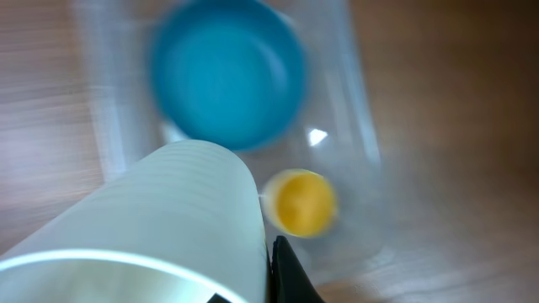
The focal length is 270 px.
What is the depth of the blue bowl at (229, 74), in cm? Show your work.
Actual size ≈ 20.1 cm
Edge pixels: (151, 75), (305, 75)
Apparent size = 305 - 151 = 154 px
Distance from the camera = focal length × actual size / apparent size = 270 × 20.1 / 154 = 35.2 cm
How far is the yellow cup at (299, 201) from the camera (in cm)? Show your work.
Actual size ≈ 7.3 cm
Edge pixels: (299, 169), (299, 236)
Apparent size = 236 - 169 = 67 px
Distance from the camera = focal length × actual size / apparent size = 270 × 7.3 / 67 = 29.4 cm
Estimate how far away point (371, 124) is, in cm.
45.9
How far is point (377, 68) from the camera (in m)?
0.472
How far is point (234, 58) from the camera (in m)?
0.387
